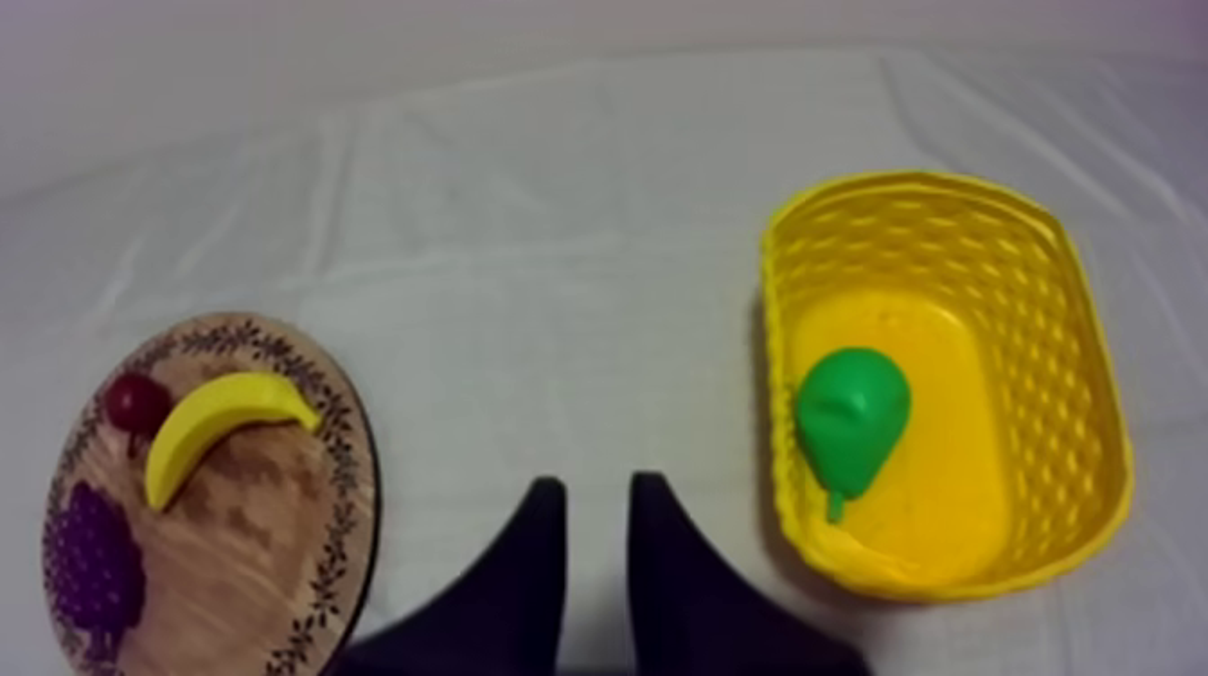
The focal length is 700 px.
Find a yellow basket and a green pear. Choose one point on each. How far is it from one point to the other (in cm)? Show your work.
Yellow basket: at (1079, 358), depth ≈ 31.0 cm
Green pear: at (851, 418), depth ≈ 32.1 cm
Offset across the image ≈ 13.3 cm
Depth offset = 32.1 - 31.0 = 1.1 cm
Distance = sqrt(offset across the image^2 + depth offset^2) = sqrt(13.3^2 + 1.1^2) = 13.3 cm
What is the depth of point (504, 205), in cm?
48.3
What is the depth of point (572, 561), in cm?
36.5
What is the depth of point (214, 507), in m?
0.393
